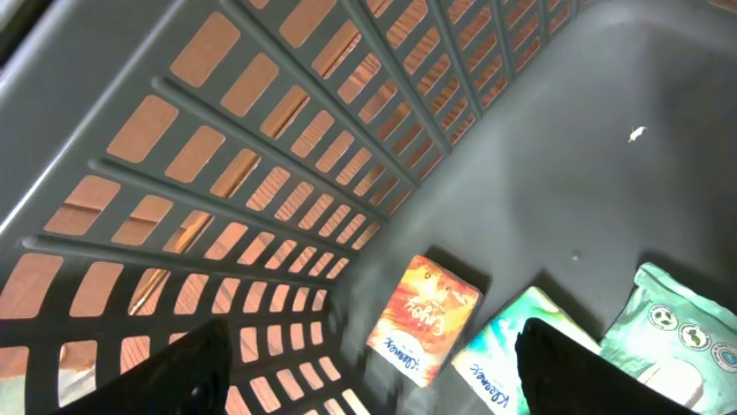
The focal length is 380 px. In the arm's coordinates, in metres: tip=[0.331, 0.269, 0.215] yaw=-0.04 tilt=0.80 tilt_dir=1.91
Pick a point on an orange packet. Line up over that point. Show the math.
Orange packet: pixel (425, 317)
Where the gripper would land: (459, 324)
Gap right in the picture ≈ -0.022 m
Gap up in the picture ≈ 0.004 m
Picture right, in the arm's axes = (cos(yaw), sin(yaw)) = (cos(-0.04), sin(-0.04)) = (0.999, -0.040)
Picture up, in the arm's axes = (-sin(yaw), cos(yaw)) = (0.040, 0.999)
Move = gap right × picture right + gap up × picture up = -0.022 × (0.999, -0.040) + 0.004 × (0.040, 0.999) = (-0.022, 0.005) m
Goal = tip + move = (0.331, 0.269) + (-0.022, 0.005) = (0.309, 0.274) m
Length of the move = √((-0.022)² + 0.005²) = 0.023 m
Already lined up (within 0.02 m)? 0.023 ≥ 0.02, so no
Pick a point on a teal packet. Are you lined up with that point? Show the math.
Teal packet: pixel (506, 345)
Where the gripper would land: (459, 324)
Gap right in the picture ≈ 0.028 m
Gap up in the picture ≈ -0.012 m
Picture right, in the arm's axes = (cos(yaw), sin(yaw)) = (cos(-0.04), sin(-0.04)) = (0.999, -0.040)
Picture up, in the arm's axes = (-sin(yaw), cos(yaw)) = (0.040, 0.999)
Move = gap right × picture right + gap up × picture up = 0.028 × (0.999, -0.040) + (-0.012) × (0.040, 0.999) = (0.027, -0.013) m
Goal = tip + move = (0.331, 0.269) + (0.027, -0.013) = (0.358, 0.256) m
Length of the move = √(0.027² + (-0.013)²) = 0.030 m
Lined up (within 0.02 m)? 0.030 ≥ 0.02, so no
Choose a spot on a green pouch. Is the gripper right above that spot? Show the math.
Green pouch: pixel (679, 334)
Where the gripper would land: (459, 324)
Gap right in the picture ≈ 0.116 m
Gap up in the picture ≈ -0.003 m
Picture right, in the arm's axes = (cos(yaw), sin(yaw)) = (cos(-0.04), sin(-0.04)) = (0.999, -0.040)
Picture up, in the arm's axes = (-sin(yaw), cos(yaw)) = (0.040, 0.999)
Move = gap right × picture right + gap up × picture up = 0.116 × (0.999, -0.040) + (-0.003) × (0.040, 0.999) = (0.116, -0.008) m
Goal = tip + move = (0.331, 0.269) + (0.116, -0.008) = (0.447, 0.261) m
Length of the move = √(0.116² + (-0.008)²) = 0.116 m
Lined up (within 0.02 m)? 0.116 ≥ 0.02, so no
